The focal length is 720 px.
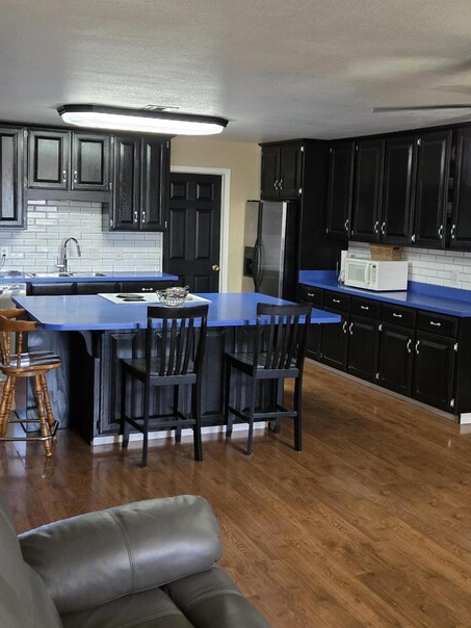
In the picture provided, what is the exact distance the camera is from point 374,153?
6.94 m

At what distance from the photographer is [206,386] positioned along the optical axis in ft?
17.1

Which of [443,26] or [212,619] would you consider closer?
[212,619]

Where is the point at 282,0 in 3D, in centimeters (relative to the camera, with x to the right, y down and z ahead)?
(18, -117, 264)

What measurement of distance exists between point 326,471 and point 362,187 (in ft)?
11.4

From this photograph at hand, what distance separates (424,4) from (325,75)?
1455 millimetres

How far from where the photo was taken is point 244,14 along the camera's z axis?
2.84 metres

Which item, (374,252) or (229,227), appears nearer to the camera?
(374,252)

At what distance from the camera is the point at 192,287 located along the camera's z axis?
333 inches

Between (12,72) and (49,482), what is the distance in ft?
8.06

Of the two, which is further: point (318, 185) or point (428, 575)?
point (318, 185)

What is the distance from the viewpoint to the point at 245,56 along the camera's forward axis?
3616mm

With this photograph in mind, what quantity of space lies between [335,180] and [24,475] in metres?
4.61

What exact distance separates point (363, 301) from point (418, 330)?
0.79 meters

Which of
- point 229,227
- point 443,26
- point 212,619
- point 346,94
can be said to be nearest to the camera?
point 212,619

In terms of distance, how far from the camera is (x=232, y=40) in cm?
327

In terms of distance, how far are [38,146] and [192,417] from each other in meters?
3.54

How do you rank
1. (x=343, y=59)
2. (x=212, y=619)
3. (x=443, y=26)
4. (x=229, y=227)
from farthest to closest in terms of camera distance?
(x=229, y=227) → (x=343, y=59) → (x=443, y=26) → (x=212, y=619)

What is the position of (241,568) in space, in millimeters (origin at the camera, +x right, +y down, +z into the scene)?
(28, 1142, 3310)

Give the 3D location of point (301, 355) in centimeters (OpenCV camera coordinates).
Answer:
(44, 27, 488)

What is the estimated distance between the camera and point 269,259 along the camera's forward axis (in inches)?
313

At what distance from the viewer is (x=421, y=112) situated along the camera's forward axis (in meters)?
5.30

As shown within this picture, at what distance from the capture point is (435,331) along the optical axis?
19.1 feet
